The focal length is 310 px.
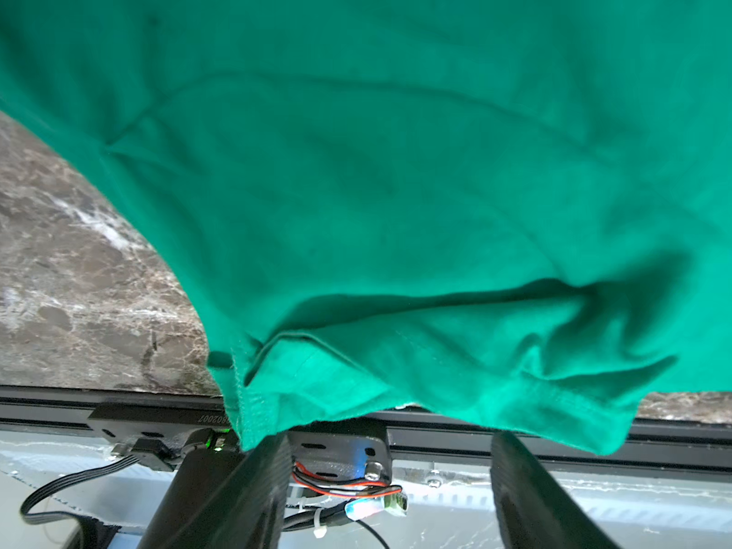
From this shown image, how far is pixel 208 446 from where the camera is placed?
0.195m

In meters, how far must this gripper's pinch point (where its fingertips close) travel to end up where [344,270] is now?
0.054

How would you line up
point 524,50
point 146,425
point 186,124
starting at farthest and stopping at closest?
point 146,425 > point 186,124 > point 524,50

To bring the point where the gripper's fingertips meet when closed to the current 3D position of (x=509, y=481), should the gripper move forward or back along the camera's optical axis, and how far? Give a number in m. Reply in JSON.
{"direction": "back", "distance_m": 0.017}

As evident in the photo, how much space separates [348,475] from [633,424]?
0.167 meters

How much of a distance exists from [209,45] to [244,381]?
0.345ft

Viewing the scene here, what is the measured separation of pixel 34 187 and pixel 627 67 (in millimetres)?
188

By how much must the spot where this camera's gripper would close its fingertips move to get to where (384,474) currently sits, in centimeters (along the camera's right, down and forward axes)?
(0.5, 6.7, 9.8)

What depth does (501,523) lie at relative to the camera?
0.276 ft

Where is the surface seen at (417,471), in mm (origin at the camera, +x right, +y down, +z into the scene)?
(36, 126, 208)

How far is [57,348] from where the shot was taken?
186mm

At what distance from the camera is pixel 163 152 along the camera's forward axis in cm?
9.5

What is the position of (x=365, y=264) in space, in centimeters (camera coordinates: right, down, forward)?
(0.0, -0.3, 10.2)

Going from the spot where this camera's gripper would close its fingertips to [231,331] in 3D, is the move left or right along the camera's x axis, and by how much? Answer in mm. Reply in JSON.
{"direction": "left", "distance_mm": 57}

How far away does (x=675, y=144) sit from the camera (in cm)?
7.4

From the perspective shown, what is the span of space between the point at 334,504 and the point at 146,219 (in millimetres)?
222

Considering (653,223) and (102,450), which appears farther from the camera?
(102,450)

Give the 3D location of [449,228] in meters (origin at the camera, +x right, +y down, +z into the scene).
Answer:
(0.026, -0.013, 0.093)

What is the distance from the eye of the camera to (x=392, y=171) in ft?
0.288

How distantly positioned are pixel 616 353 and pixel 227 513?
11.9 cm

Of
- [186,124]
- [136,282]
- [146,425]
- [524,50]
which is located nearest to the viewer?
[524,50]

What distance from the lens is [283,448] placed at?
9.2cm

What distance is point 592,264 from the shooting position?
9.2 centimetres

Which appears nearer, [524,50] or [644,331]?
[524,50]

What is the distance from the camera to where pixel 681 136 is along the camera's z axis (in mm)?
72

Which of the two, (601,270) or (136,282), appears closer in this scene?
(601,270)

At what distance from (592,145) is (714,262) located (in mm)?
56
